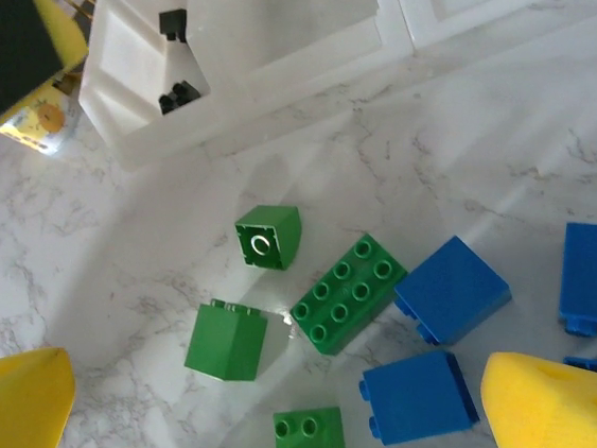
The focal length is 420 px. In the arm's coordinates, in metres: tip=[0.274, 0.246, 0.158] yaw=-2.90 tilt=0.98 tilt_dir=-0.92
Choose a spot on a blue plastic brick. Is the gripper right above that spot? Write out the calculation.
Blue plastic brick: at (453, 290)
Going straight down, the gripper lands at: (411, 388)
Offset right in the image ≈ 0.024 m
Offset up in the image ≈ 0.040 m
Image right, in the arm's axes = (cos(yaw), sin(yaw)) = (cos(-2.90), sin(-2.90)) = (-0.971, -0.239)
Image up, in the arm's axes = (-sin(yaw), cos(yaw)) = (0.239, -0.971)
Move = offset right × image right + offset up × image up = 0.024 × (-0.971, -0.239) + 0.040 × (0.239, -0.971) = (-0.014, -0.045) m
Goal = tip + move = (0.274, 0.246) + (-0.014, -0.045) = (0.260, 0.201) m
Length of the move = √((-0.014)² + (-0.045)²) = 0.047 m
Lined up (within 0.02 m)? 0.047 ≥ 0.02, so no
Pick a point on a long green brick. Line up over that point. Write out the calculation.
Long green brick: at (310, 436)
Going straight down, the gripper lands at: (411, 388)
Offset right in the image ≈ -0.055 m
Offset up in the image ≈ -0.021 m
Image right, in the arm's axes = (cos(yaw), sin(yaw)) = (cos(-2.90), sin(-2.90)) = (-0.971, -0.239)
Image up, in the arm's axes = (-sin(yaw), cos(yaw)) = (0.239, -0.971)
Move = offset right × image right + offset up × image up = -0.055 × (-0.971, -0.239) + (-0.021) × (0.239, -0.971) = (0.048, 0.034) m
Goal = tip + move = (0.274, 0.246) + (0.048, 0.034) = (0.322, 0.280) m
Length of the move = √(0.048² + 0.034²) = 0.059 m
Lined up before the move (within 0.02 m)? 0.059 ≥ 0.02, so no
